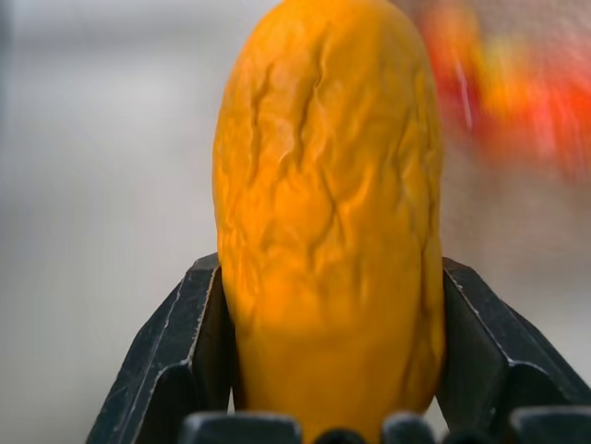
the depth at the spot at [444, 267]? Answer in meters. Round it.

approximately 0.08 meters

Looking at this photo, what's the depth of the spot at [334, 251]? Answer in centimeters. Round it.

approximately 6 centimeters

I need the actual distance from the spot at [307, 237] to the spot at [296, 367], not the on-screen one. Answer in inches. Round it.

approximately 1 inch

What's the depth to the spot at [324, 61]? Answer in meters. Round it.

approximately 0.06 meters

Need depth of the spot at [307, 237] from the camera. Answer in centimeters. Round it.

approximately 6 centimeters

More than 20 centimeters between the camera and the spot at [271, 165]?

no

